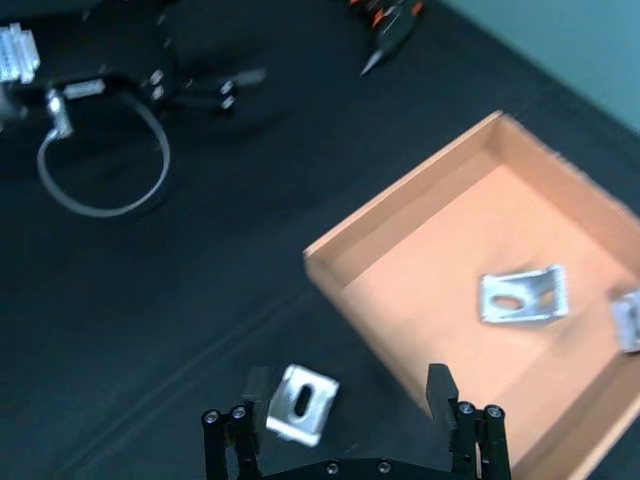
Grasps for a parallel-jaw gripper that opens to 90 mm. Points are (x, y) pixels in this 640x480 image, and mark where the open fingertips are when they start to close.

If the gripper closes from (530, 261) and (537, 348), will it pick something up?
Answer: Yes

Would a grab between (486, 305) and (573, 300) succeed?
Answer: Yes

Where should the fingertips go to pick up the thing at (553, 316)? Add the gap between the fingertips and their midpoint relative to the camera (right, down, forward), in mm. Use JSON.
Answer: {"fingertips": [[520, 263], [522, 340]], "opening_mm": 57, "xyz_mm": [143, 42, 276]}

